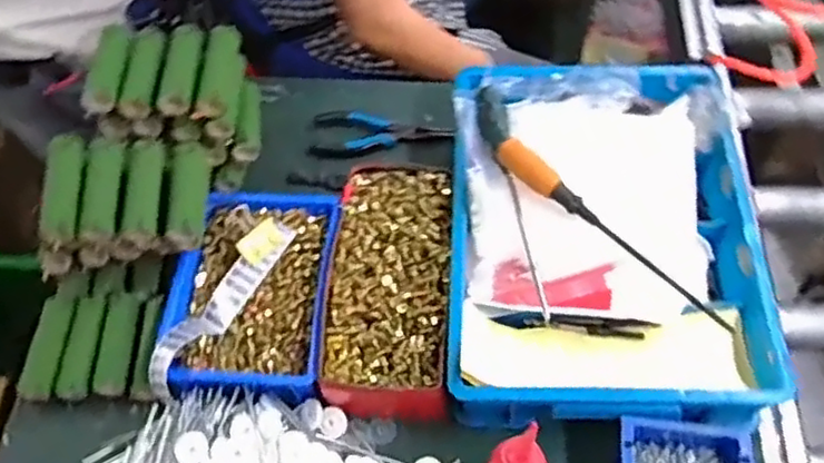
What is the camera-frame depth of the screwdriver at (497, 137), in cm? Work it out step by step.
Edges: (491, 87), (543, 323)
Physical size across the line of sight ≈ 22.6 cm
Size in pixels = √((543 - 491)² + (323 - 87)²) = 242 px
Focal length ≈ 730 px
Distance = focal length · physical size / size in pixels = 730 · 22.6 / 242 = 68.2 cm
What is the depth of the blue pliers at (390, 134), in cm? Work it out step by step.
Edges: (309, 151), (453, 132)
Physical size across the line of sight ≈ 16.5 cm
Size in pixels = √((453 - 309)² + (151 - 132)²) = 145 px
Distance = focal length · physical size / size in pixels = 730 · 16.5 / 145 = 83.1 cm
